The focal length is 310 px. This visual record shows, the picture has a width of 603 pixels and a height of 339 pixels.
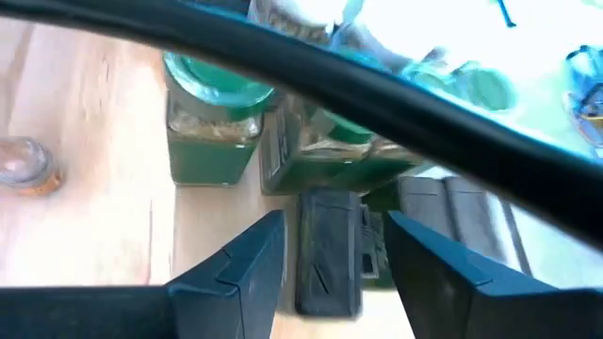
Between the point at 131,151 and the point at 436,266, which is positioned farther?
the point at 131,151

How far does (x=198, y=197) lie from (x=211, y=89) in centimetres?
10.4

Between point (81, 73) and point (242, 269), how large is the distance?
1.278 feet

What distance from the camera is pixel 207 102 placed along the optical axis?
11.4 cm

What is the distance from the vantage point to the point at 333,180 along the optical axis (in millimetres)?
191

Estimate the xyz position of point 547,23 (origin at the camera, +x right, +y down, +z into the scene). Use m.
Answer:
(2.133, -1.302, 2.666)

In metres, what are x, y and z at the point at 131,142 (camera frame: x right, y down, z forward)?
(-0.194, -0.031, 0.337)

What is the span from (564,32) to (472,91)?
3617 mm

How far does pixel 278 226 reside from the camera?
91mm

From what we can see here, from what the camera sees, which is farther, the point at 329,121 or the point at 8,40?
the point at 8,40

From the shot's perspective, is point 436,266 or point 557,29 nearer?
point 436,266

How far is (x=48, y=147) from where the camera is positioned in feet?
1.001

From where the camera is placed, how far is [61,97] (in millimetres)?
326

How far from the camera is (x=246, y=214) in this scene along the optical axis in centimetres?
20.7

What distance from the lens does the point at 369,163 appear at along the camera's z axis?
16.8 cm

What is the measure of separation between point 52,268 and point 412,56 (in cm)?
34.2

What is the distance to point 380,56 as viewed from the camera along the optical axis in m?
0.158
